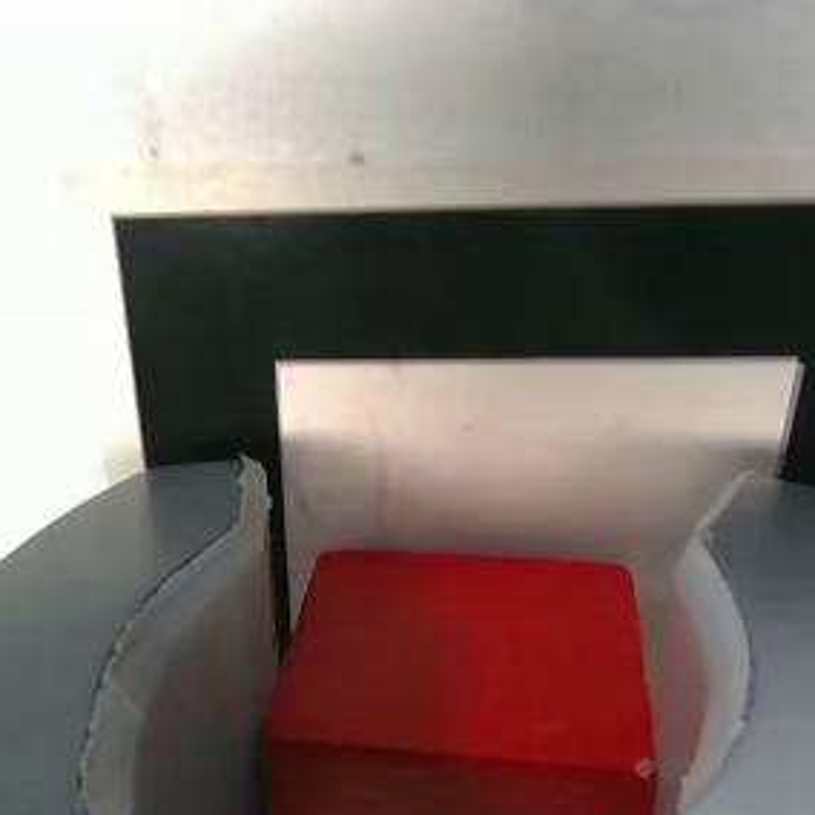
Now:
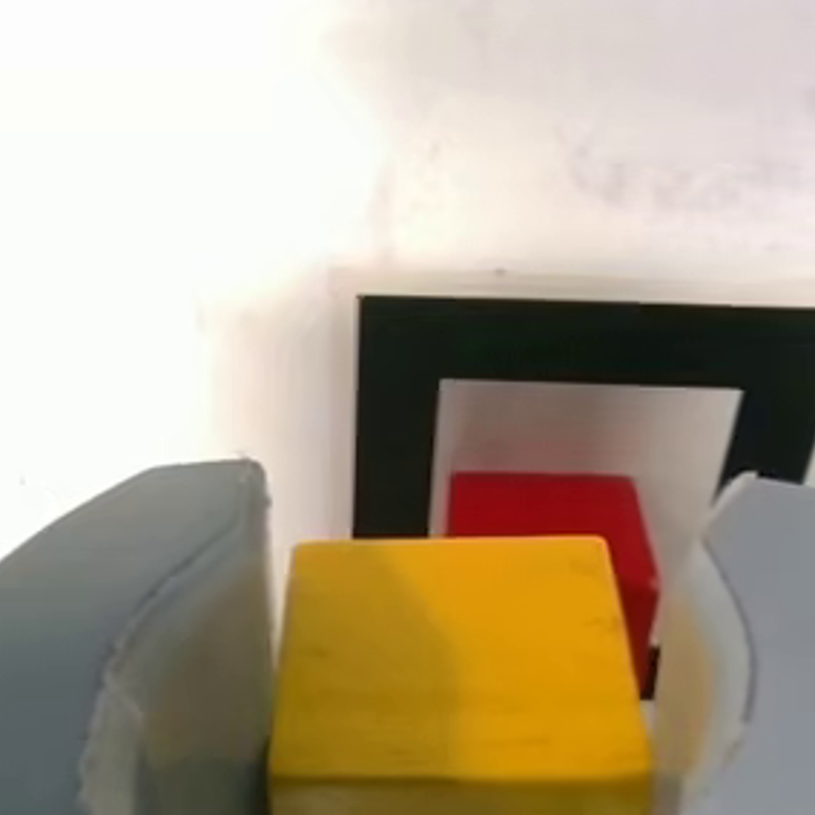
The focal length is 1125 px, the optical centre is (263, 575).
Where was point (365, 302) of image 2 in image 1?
[125, 228]
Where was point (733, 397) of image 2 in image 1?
[788, 369]
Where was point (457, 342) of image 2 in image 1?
[295, 295]
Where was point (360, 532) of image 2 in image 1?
hidden
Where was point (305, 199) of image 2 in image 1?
out of view
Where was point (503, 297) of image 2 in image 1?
[365, 205]
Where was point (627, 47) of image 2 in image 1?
out of view
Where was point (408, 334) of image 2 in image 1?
[209, 284]
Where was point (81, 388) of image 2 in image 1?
out of view
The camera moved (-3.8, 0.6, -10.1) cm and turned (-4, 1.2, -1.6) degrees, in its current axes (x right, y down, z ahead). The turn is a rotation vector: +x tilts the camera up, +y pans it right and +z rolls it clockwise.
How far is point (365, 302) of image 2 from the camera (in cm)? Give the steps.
Same point in image 1: (125, 228)
Lens distortion: small
With the camera's turn undone = (125, 228) rotated by (4, -1.2, 1.6) degrees = (108, 135)
Disparity in x = 108 - 365 = -257 px
Pixels from centre = 108 - 263 = -155 px
Depth = (focal length * move right - pixels from centre * move ahead) / disparity = (1125 * (-3.8) - (-155) * (-10.1)) / (-257) = (-4275 - 1565.5) / (-257) = -5840.5 / (-257) = 22.7 cm
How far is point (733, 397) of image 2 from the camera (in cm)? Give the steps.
Same point in image 1: (788, 369)
Lens distortion: small
With the camera's turn undone = (788, 369) rotated by (4, -1.2, 1.6) degrees = (774, 304)
Disparity in y = 304 - 397 = -93 px
Pixels from centre = 304 - 575 = -271 px
Depth = (focal length * move down - pixels from centre * move ahead) / disparity = (1125 * 0.6 - (-271) * (-10.1)) / (-93) = (675 - 2737.1) / (-93) = -2062.1 / (-93) = 22.2 cm
